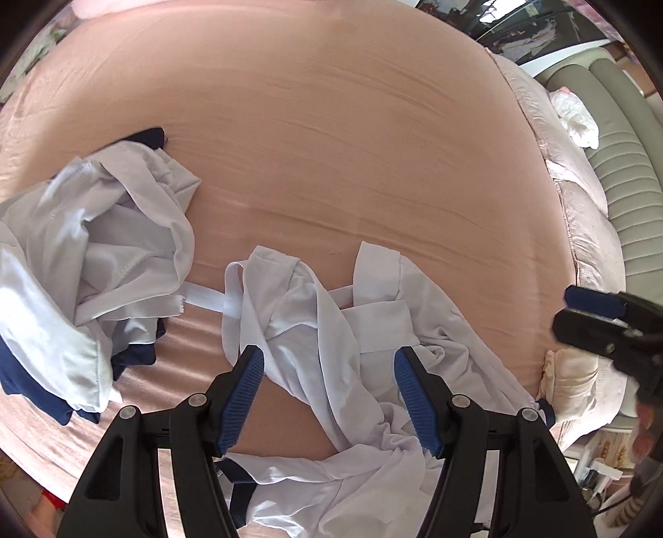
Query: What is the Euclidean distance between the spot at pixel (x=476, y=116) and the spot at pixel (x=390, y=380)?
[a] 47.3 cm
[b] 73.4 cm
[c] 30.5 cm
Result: [a] 47.3 cm
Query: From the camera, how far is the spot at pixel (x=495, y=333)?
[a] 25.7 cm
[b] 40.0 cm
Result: [a] 25.7 cm
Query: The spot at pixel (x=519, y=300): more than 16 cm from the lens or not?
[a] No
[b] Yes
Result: [b] Yes
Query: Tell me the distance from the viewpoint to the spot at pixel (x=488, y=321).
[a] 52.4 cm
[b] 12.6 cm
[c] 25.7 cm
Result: [c] 25.7 cm
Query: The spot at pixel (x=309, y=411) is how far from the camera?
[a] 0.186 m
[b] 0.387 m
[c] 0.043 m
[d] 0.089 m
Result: [a] 0.186 m
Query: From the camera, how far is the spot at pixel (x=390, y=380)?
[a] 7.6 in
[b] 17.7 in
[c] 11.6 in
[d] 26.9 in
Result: [a] 7.6 in
